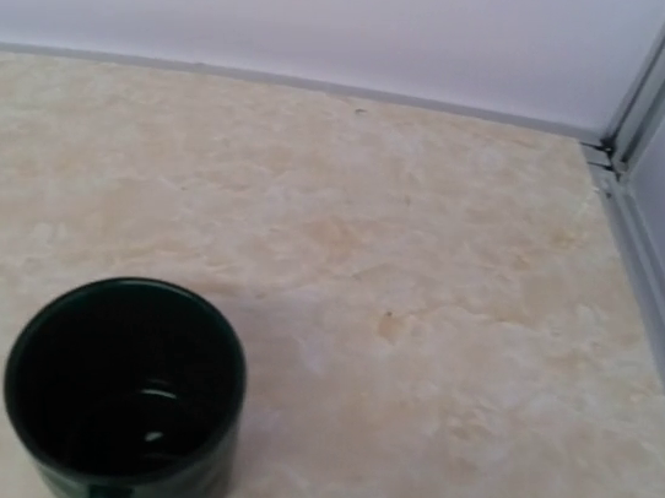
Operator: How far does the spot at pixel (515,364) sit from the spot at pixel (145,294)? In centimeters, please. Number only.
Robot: 22.0
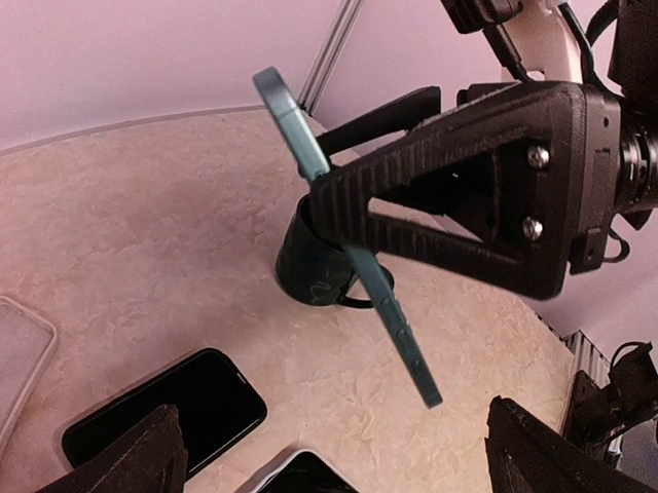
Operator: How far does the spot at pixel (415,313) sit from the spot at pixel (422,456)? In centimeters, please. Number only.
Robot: 17.4
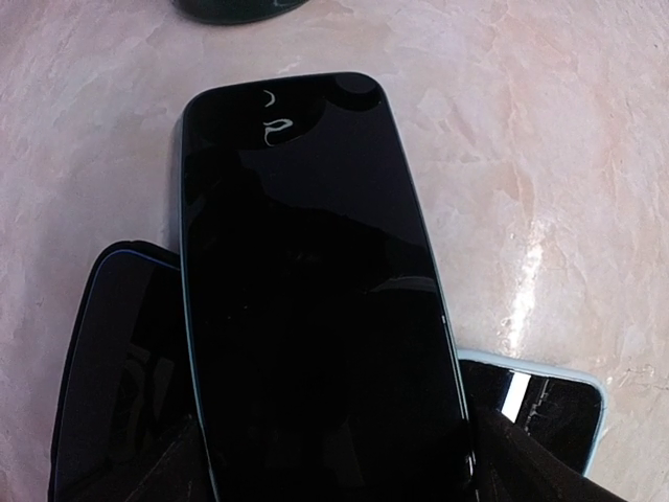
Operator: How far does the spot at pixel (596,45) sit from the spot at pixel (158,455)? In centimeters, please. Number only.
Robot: 24.6
